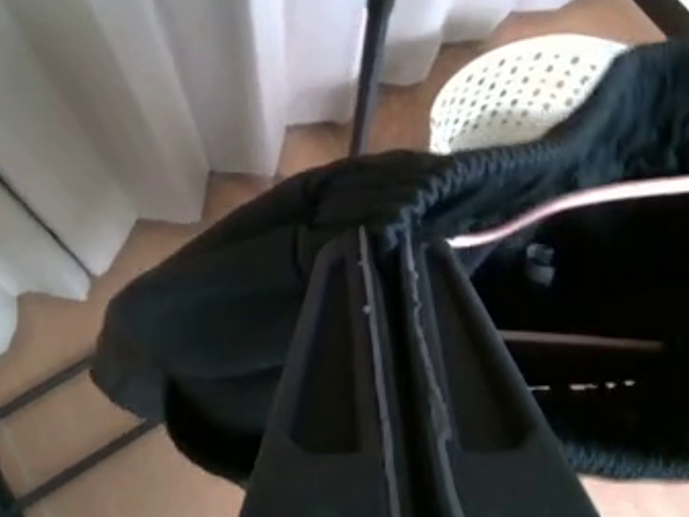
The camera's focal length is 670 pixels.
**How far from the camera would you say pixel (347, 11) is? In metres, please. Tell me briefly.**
The distance between the lens and pixel (347, 11) is 1.1 m.

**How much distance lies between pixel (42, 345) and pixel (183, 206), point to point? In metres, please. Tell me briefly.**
The actual distance between pixel (42, 345) and pixel (183, 206) is close to 0.4 m.

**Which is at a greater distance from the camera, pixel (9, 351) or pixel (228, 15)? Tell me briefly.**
Checking pixel (9, 351) against pixel (228, 15), the farther from the camera turns out to be pixel (9, 351).

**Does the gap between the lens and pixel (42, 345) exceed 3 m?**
No

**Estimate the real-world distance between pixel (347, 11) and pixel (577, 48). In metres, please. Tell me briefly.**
As the crow flies, pixel (347, 11) to pixel (577, 48) is 0.4 m.

